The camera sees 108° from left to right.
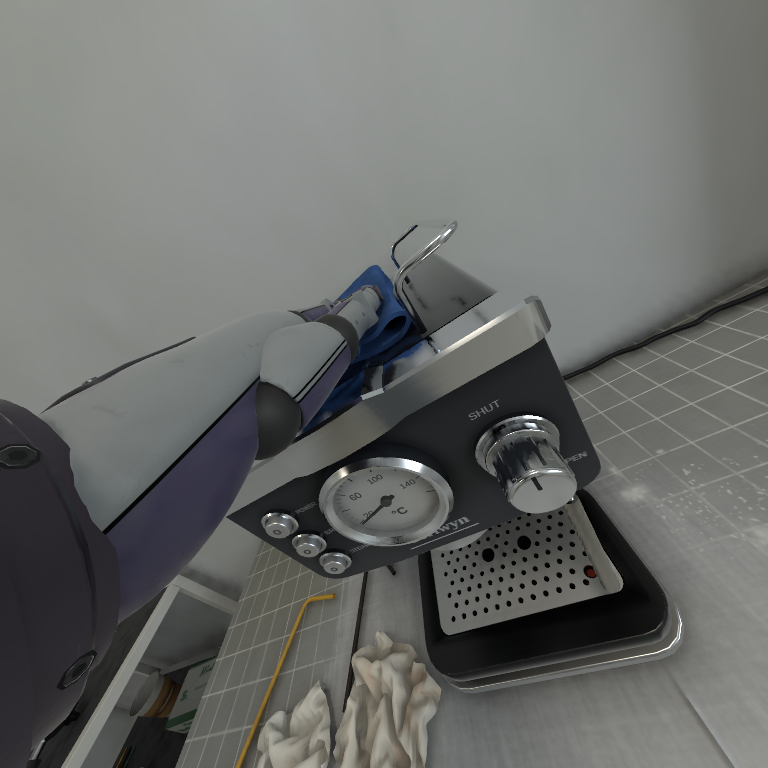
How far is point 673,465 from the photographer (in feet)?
0.92

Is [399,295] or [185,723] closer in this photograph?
[399,295]

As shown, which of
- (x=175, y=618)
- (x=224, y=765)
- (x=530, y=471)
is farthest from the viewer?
(x=175, y=618)

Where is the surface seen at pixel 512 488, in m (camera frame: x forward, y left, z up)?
(0.108, -0.051, -0.041)

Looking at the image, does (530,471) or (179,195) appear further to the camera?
(179,195)

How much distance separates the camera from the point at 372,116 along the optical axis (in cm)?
29.0

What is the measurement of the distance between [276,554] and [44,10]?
75.8 centimetres

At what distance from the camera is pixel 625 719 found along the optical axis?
194 millimetres

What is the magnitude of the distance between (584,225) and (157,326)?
23.25 inches

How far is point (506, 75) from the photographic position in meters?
0.28

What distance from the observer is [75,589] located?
0.04 m

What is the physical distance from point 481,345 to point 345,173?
0.32 meters

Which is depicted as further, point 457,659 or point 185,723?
point 185,723

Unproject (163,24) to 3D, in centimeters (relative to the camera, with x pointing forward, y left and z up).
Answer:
(25.7, 20.6, 33.5)

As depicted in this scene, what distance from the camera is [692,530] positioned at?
9.43 inches

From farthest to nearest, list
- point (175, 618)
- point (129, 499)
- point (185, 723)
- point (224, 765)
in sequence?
point (175, 618) → point (185, 723) → point (224, 765) → point (129, 499)

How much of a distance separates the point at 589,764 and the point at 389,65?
0.60 m

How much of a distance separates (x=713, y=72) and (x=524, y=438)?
1.510 feet

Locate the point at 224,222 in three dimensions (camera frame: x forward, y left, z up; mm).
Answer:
(336, 194, 197)

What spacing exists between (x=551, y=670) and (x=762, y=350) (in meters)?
0.40

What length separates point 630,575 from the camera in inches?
8.30

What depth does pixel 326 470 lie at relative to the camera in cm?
14.3

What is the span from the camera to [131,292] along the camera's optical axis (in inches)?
14.77
